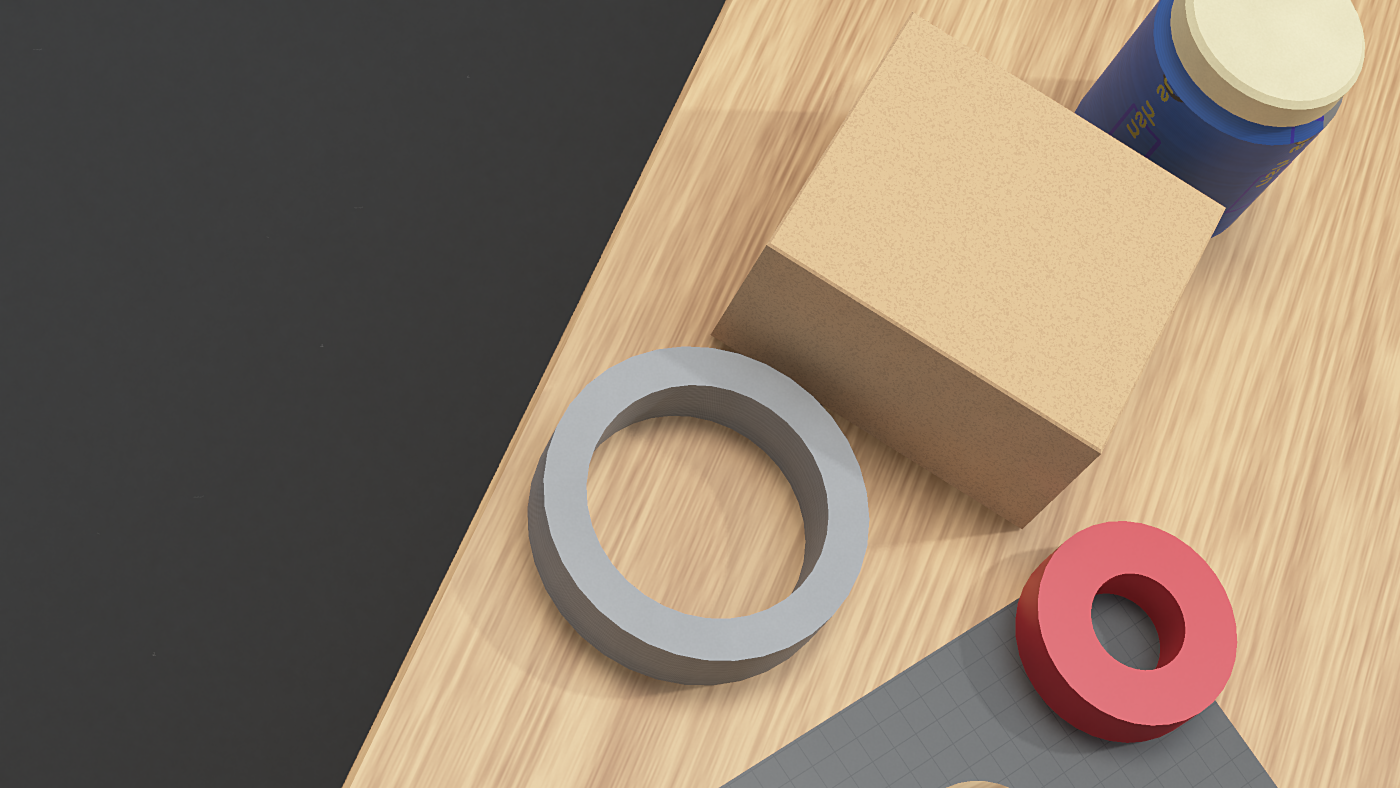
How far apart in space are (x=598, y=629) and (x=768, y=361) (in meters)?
0.11

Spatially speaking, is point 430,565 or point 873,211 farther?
point 430,565

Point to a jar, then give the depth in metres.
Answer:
(1228, 89), 0.794 metres

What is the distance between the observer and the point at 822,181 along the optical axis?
2.529 ft

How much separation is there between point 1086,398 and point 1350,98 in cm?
23.0

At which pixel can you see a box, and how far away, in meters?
(973, 274), 0.772 meters

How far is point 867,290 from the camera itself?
75.9 cm

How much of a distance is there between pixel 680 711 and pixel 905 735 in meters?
0.07

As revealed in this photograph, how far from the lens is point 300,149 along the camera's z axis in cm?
161.2

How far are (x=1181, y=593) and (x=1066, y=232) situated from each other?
4.74 inches

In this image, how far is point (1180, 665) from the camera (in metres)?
0.79

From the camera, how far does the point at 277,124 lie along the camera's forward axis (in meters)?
1.61

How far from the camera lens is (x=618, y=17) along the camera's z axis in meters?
1.72

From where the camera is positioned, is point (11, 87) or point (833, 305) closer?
point (833, 305)

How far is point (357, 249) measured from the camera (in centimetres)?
159.4

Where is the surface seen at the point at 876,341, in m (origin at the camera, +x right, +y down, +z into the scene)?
(0.054, -0.016, 0.770)

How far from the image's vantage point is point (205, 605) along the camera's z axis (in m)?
1.47

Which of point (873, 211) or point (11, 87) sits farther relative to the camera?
point (11, 87)

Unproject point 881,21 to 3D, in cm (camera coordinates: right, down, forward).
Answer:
(6.4, -13.0, 88.3)
